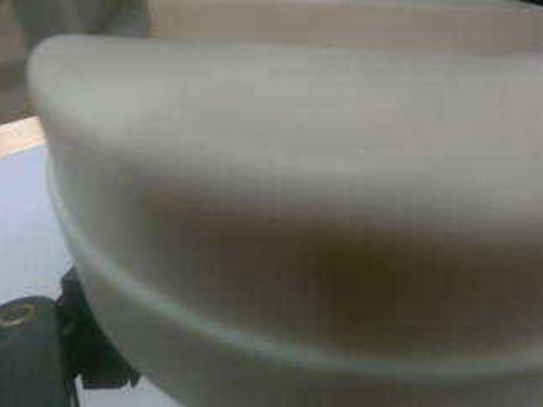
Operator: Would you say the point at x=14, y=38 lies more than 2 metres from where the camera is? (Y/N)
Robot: N.
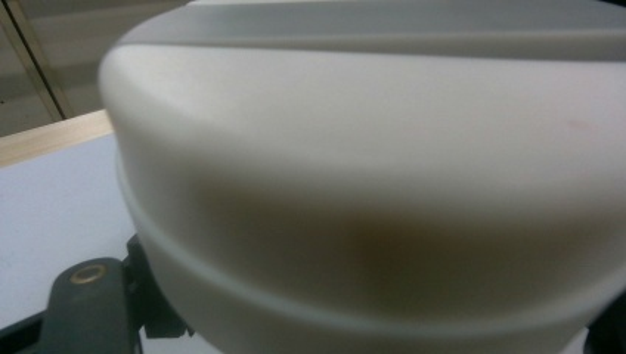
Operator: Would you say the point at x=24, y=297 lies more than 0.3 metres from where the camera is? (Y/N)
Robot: N.
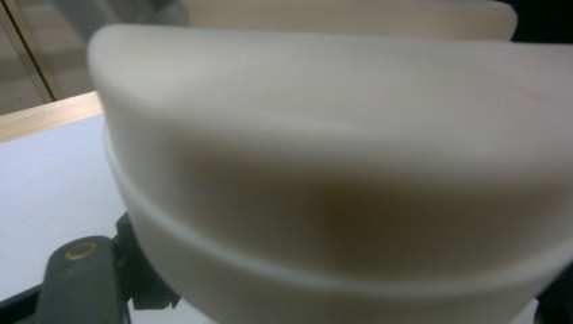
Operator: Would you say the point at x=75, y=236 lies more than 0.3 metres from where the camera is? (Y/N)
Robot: N.
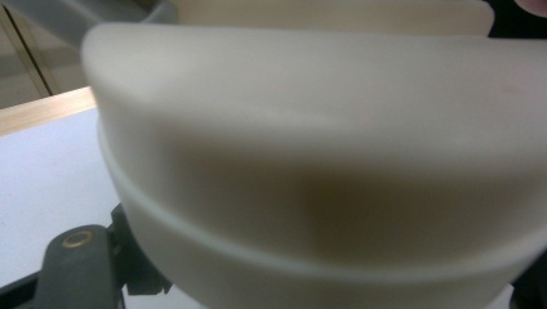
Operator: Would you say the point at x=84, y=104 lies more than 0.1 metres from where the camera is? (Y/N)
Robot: Y.
